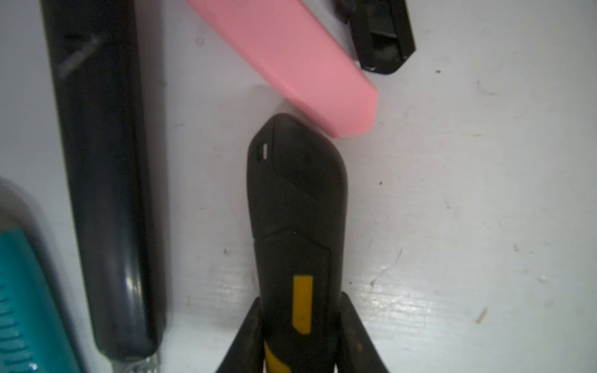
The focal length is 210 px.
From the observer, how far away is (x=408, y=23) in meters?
0.07

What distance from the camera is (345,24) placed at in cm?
8.0

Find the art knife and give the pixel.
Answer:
(297, 200)

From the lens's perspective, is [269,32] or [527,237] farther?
[527,237]

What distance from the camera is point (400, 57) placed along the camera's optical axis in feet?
0.24

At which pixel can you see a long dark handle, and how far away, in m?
(104, 177), 0.074 m

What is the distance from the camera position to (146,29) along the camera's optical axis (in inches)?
3.13

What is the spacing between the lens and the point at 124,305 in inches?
3.30

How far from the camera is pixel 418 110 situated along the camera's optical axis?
0.08 meters

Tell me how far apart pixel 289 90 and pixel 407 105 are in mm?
47

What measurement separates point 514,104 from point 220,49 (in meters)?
0.12

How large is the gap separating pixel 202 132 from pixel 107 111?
0.03 metres

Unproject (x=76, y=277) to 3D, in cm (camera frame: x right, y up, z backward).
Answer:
(-9.7, -3.7, -9.4)

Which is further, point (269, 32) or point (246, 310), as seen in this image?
point (246, 310)

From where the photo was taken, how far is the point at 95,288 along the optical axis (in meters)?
0.08

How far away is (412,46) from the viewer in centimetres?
7.2

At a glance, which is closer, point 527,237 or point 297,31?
point 297,31

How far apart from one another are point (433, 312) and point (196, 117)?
12.7 centimetres

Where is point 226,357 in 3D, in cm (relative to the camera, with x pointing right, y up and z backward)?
(-2.1, -4.7, -6.4)
